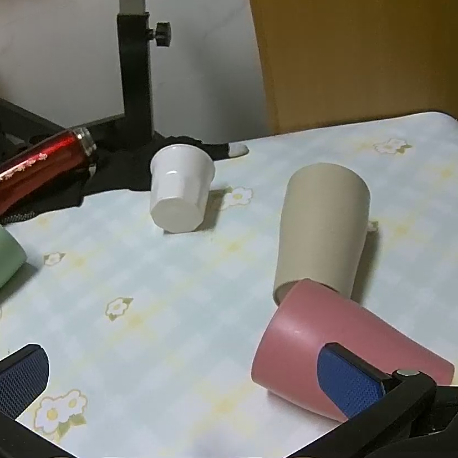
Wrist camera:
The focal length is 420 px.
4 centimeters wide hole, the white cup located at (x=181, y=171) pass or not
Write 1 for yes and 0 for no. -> 0
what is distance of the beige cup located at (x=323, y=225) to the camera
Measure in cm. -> The beige cup located at (x=323, y=225) sits about 27.9 centimeters away.
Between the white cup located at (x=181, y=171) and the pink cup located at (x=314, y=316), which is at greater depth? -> The white cup, it's more distant.
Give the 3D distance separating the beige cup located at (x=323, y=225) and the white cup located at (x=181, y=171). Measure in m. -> Looks like 0.156 meters.
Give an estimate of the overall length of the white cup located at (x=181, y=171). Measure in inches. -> Around 3.4 inches long.
